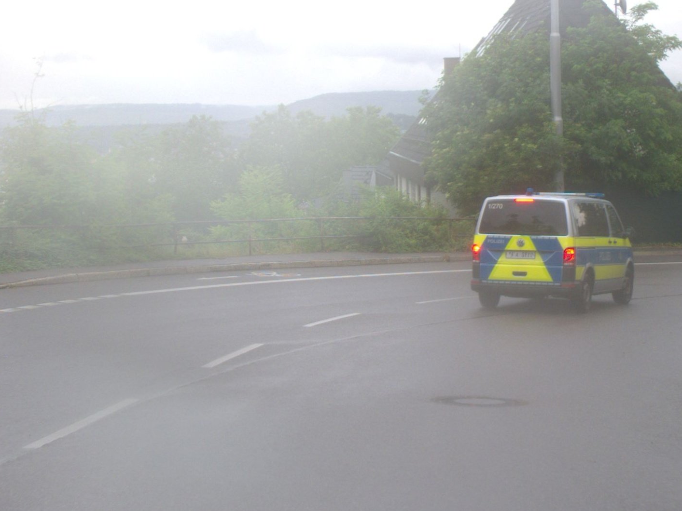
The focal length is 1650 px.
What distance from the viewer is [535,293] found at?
87.5 feet

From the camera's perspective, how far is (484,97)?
4946 cm

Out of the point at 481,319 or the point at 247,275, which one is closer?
the point at 481,319

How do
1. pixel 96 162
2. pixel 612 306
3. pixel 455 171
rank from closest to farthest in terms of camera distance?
pixel 612 306, pixel 96 162, pixel 455 171

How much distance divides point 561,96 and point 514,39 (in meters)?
4.72

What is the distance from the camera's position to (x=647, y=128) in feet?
160

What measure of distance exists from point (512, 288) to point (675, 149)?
24.0 metres

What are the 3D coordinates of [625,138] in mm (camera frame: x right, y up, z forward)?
(8095, 3316, 47060)

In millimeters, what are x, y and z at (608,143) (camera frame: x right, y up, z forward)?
(7708, 3195, 47613)

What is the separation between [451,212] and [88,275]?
2276cm

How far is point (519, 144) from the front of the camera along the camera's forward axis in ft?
154

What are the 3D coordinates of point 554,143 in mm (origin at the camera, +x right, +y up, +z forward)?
(6066, 3145, 46888)

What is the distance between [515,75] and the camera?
49.5 m

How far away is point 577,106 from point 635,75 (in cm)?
389

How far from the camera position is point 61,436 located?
12.0 metres

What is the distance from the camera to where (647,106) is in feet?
156

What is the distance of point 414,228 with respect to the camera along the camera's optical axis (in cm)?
4289

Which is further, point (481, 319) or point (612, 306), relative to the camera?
point (612, 306)

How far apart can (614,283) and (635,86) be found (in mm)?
22665

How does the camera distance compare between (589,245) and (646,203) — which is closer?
(589,245)

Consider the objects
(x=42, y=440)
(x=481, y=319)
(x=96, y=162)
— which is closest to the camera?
(x=42, y=440)

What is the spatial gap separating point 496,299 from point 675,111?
24215 millimetres

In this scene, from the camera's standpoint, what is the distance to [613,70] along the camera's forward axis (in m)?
48.9
